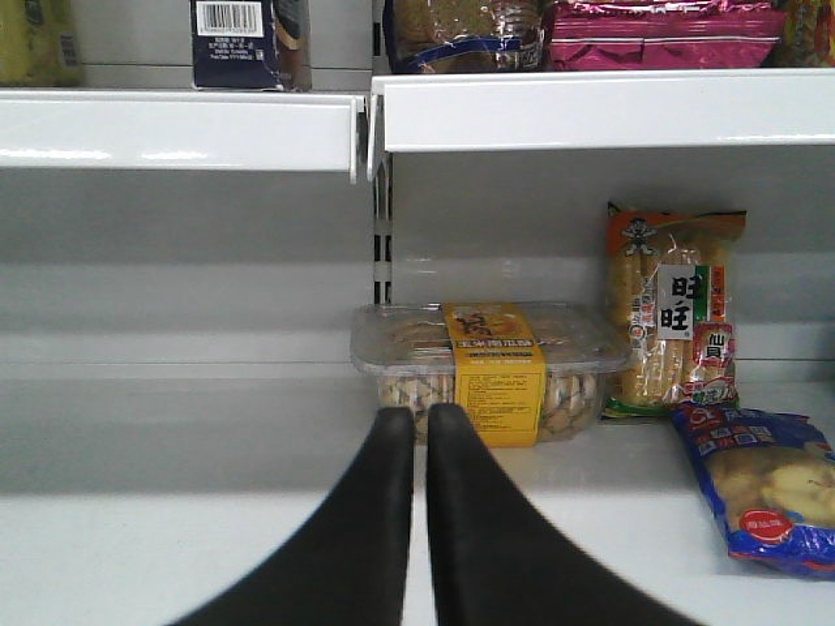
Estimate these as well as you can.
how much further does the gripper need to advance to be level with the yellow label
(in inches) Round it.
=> 14
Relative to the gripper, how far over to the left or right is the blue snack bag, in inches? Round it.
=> 10 right
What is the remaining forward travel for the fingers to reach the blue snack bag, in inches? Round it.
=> 11
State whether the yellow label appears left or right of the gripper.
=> right
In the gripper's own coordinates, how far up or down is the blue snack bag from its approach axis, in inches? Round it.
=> 9 down
